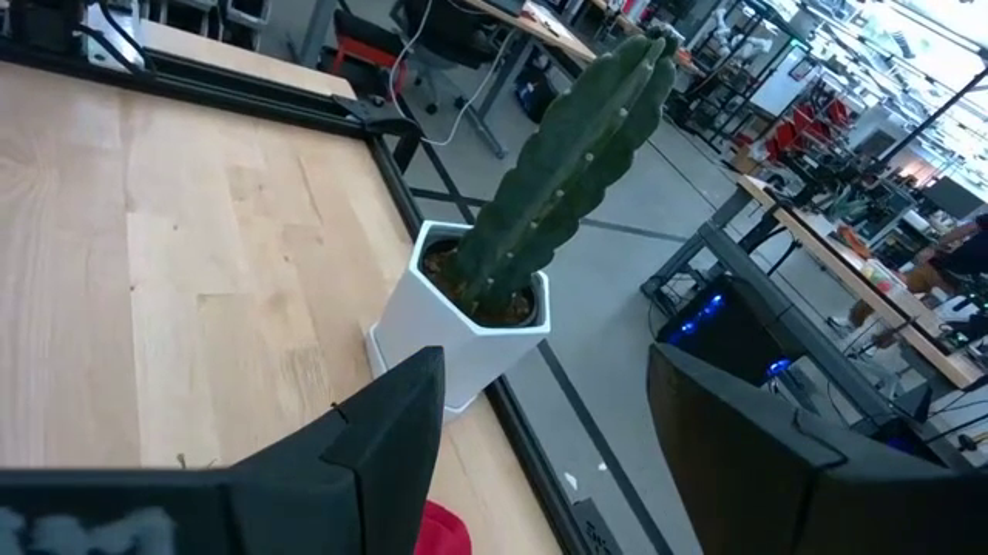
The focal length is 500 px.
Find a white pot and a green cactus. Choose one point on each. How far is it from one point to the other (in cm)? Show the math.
White pot: at (423, 321), depth: about 39.8 cm
Green cactus: at (602, 117), depth: about 32.4 cm
Gap in the image plane: about 18.8 cm
Depth gap = 39.8 - 32.4 = 7.4 cm
Straight-line distance = sqrt(gap in the image plane^2 + depth gap^2) = sqrt(18.8^2 + 7.4^2) = 20.2 cm
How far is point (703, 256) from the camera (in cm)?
297.9
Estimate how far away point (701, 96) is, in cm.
509.1
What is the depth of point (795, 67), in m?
4.643
